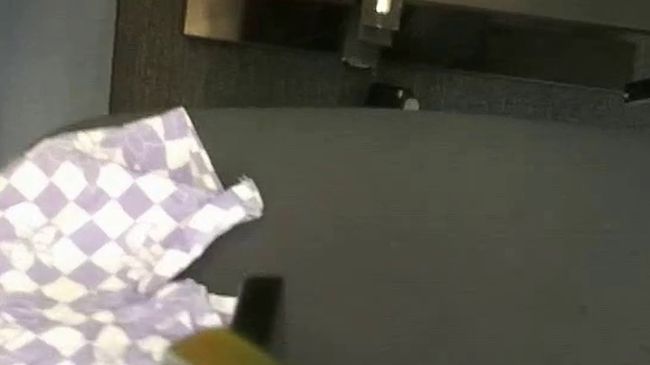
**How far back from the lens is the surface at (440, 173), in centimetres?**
48.9 centimetres.

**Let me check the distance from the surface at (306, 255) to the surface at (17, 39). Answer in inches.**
Looks like 18.0 inches.

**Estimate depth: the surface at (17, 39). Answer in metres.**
The surface at (17, 39) sits about 0.813 metres away.

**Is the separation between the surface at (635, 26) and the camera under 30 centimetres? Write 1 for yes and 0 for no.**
0

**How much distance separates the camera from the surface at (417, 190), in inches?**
It's 19.3 inches away.

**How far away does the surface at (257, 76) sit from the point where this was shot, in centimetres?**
About 123.6 centimetres from the camera.

